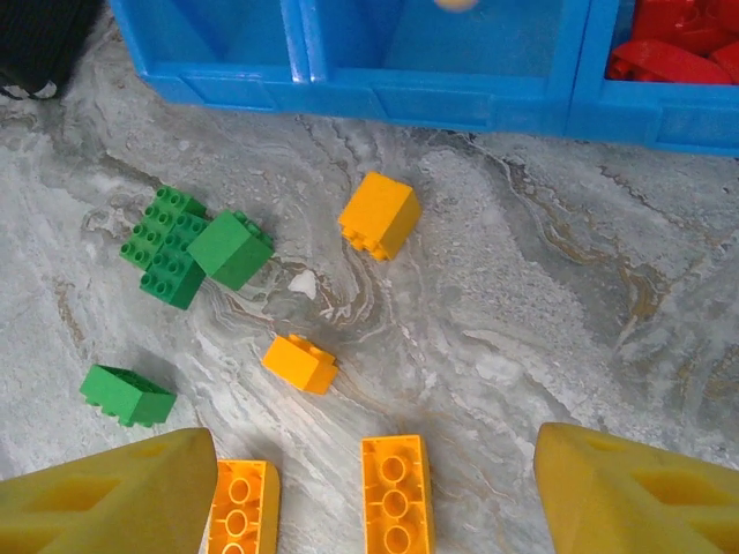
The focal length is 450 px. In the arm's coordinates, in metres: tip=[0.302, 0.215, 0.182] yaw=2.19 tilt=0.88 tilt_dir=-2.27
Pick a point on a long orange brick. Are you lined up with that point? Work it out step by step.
Long orange brick: pixel (395, 491)
Where the gripper would land if lowered vertically: (465, 457)
Gap right in the picture ≈ -0.034 m
Gap up in the picture ≈ -0.015 m
Picture right, in the arm's axes = (cos(yaw), sin(yaw)) = (cos(2.19), sin(2.19)) = (-0.580, 0.814)
Picture up, in the arm's axes = (-sin(yaw), cos(yaw)) = (-0.814, -0.580)
Move = gap right × picture right + gap up × picture up = -0.034 × (-0.580, 0.814) + (-0.015) × (-0.814, -0.580) = (0.032, -0.019) m
Goal = tip + move = (0.302, 0.215) + (0.032, -0.019) = (0.334, 0.196) m
Length of the move = √(0.032² + (-0.019)²) = 0.037 m
Lined up (within 0.02 m)? 0.037 ≥ 0.02, so no
